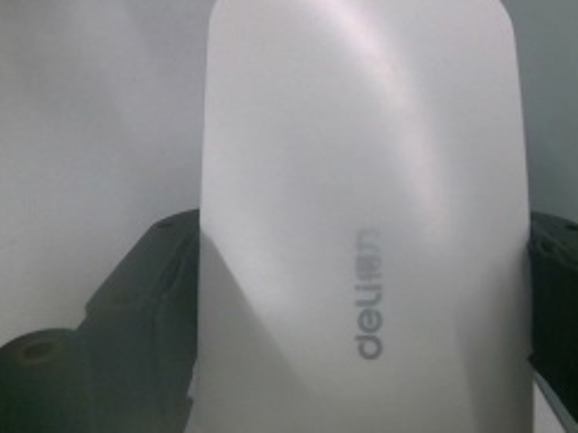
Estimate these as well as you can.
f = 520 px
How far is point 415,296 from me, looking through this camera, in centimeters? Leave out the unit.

8.6

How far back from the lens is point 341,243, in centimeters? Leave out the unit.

8.8

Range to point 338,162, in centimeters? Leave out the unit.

9.0

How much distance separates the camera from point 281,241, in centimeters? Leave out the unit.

8.9

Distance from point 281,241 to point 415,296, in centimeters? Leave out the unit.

2.4

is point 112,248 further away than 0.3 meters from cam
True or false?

False.

